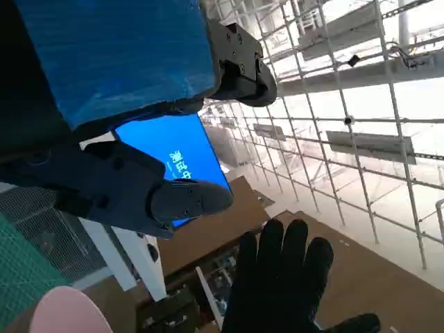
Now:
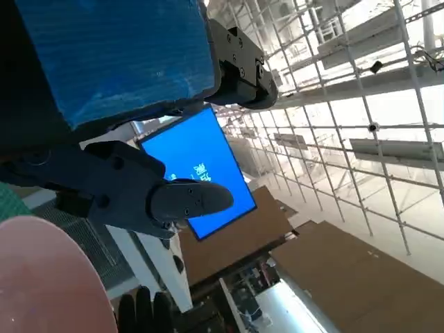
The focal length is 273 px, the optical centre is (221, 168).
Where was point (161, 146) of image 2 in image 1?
[135, 133]
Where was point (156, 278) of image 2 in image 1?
[129, 268]
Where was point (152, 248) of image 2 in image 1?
[127, 239]
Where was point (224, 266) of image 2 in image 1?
[201, 255]
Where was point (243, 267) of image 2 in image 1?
[220, 255]
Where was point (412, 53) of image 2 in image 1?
[387, 48]
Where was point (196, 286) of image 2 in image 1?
[171, 274]
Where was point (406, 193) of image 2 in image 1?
[377, 184]
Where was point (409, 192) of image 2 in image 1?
[380, 184]
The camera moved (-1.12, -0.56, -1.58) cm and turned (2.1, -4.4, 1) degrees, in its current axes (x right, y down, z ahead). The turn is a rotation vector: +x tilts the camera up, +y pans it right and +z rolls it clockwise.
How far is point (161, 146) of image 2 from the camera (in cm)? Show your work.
Match in image 1: (135, 133)
Lens distortion: small
With the camera's turn undone = (135, 133) rotated by (-2.1, 4.4, -1) degrees = (157, 145)
Parallax in x = 157 - 161 = -4 px, too small to triangulate
Depth: about 110.8 cm
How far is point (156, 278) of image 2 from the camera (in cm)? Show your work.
Match in image 1: (129, 268)
Lens distortion: small
With the camera's turn undone = (129, 268) rotated by (-2.1, 4.4, -1) degrees = (152, 279)
Parallax in x = 152 - 156 = -4 px, too small to triangulate
Depth: about 114.0 cm
